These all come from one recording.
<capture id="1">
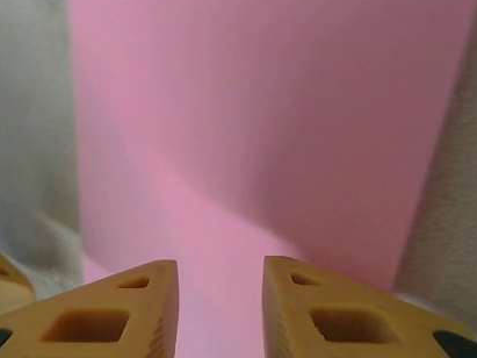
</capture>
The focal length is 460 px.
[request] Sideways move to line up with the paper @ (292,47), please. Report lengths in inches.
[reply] 0.5 right
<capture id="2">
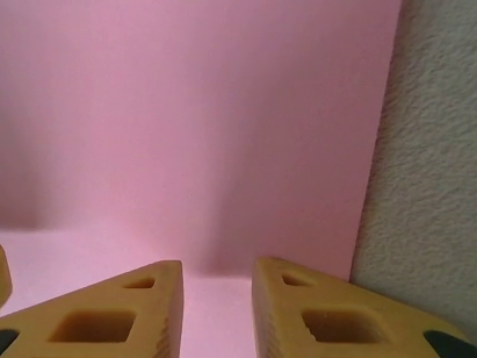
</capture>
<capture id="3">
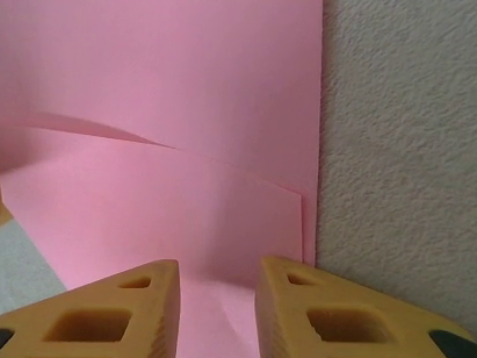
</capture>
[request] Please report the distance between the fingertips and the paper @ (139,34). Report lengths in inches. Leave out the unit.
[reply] 2.1
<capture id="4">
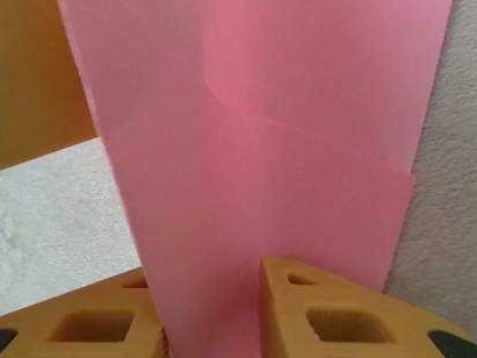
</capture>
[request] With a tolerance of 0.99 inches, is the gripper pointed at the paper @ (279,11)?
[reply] no
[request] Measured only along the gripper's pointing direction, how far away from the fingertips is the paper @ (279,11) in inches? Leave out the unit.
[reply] 0.7
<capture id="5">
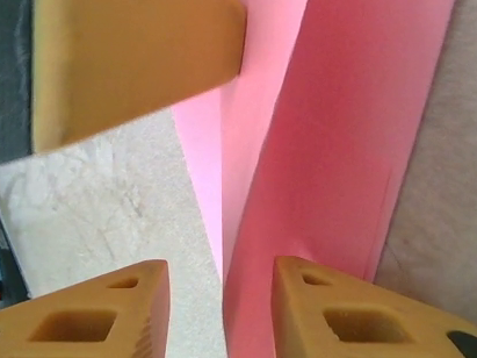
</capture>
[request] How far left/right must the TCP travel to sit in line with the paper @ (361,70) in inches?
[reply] 1.0 right
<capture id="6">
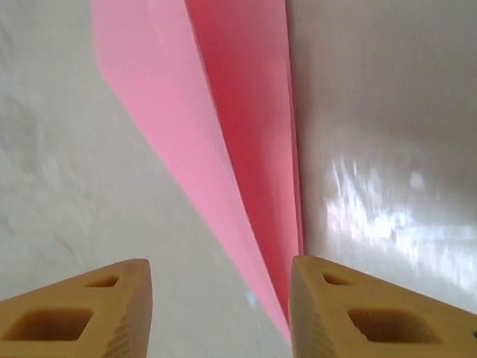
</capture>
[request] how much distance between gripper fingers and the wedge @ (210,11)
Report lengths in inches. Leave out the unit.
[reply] 3.4
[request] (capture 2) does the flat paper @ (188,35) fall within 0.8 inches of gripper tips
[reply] no
